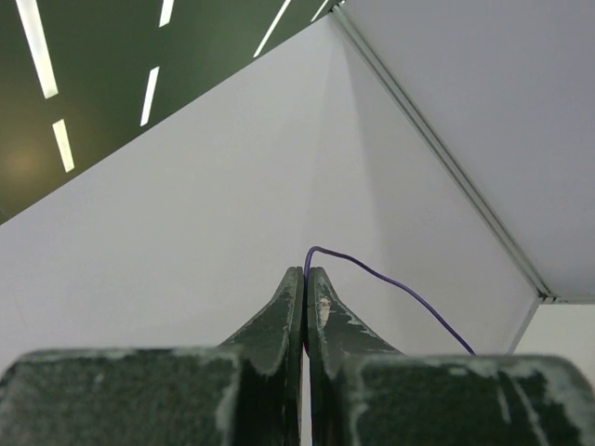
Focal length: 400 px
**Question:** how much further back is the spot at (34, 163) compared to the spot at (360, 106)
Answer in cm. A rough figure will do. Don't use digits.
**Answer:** one hundred ninety-two centimetres

